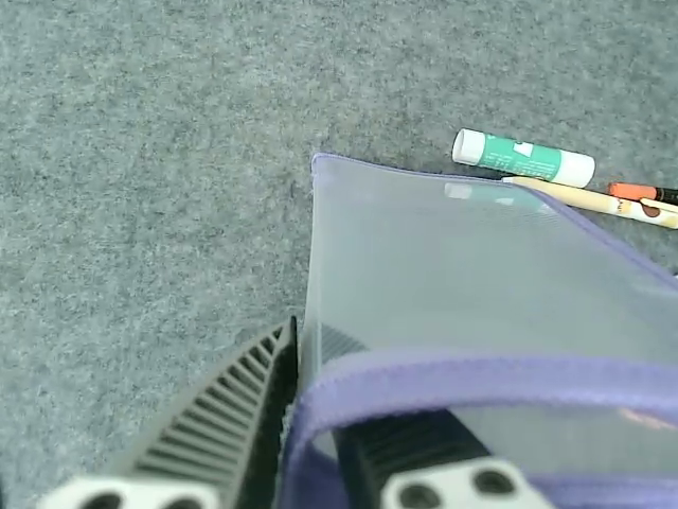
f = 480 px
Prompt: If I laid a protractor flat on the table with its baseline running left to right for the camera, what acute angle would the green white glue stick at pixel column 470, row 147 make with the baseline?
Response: 11 degrees

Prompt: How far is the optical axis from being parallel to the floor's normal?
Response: 14 degrees

